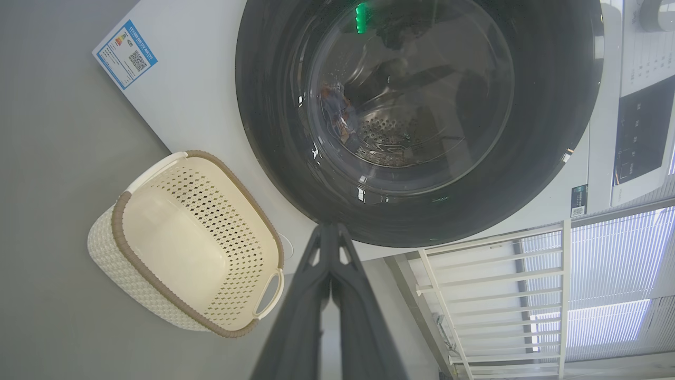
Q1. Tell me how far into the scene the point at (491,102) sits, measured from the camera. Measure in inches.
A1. 13.3 in.

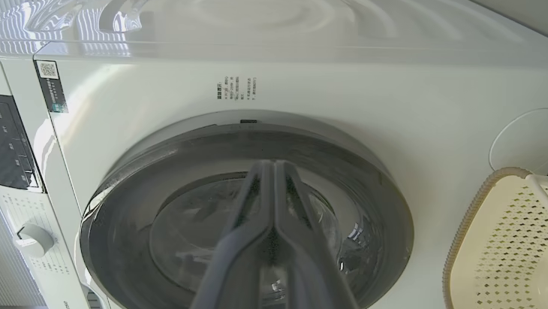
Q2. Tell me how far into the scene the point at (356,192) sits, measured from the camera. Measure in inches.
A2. 17.4 in.

